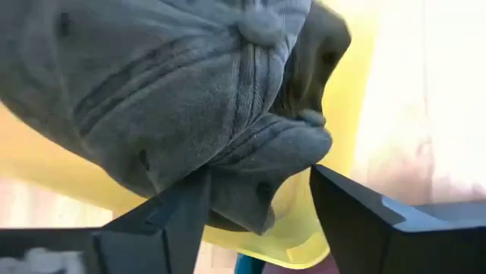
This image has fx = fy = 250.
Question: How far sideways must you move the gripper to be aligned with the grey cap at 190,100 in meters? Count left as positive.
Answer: 0.027

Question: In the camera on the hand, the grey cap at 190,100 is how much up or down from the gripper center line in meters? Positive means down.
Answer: -0.038

